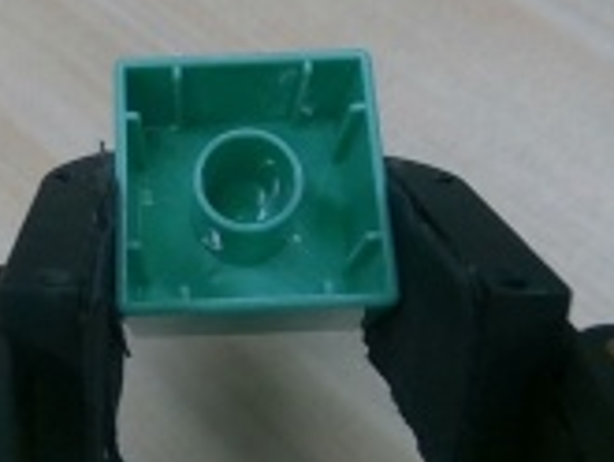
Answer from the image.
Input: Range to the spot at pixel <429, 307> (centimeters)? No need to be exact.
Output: I'd say 8 centimeters.
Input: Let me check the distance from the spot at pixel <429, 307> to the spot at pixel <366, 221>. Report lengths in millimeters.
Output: Around 15 millimeters.
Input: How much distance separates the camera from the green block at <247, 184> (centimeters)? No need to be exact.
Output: I'd estimate 11 centimeters.
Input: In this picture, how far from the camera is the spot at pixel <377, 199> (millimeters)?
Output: Depth: 93 millimeters.
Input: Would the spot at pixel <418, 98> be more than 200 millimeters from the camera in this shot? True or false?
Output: false
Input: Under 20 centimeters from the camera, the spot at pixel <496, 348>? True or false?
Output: true
